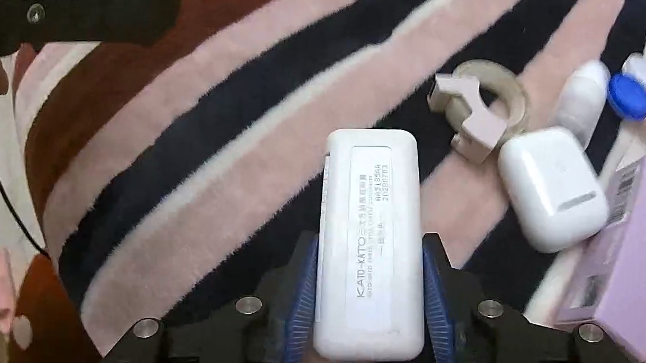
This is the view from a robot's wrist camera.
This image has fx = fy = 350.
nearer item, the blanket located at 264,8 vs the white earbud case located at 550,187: the white earbud case
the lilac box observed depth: 9.7 centimetres
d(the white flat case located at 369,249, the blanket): 15.3 centimetres
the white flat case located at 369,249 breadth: 3.4 centimetres
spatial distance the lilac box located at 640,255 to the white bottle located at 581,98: 8.2 centimetres
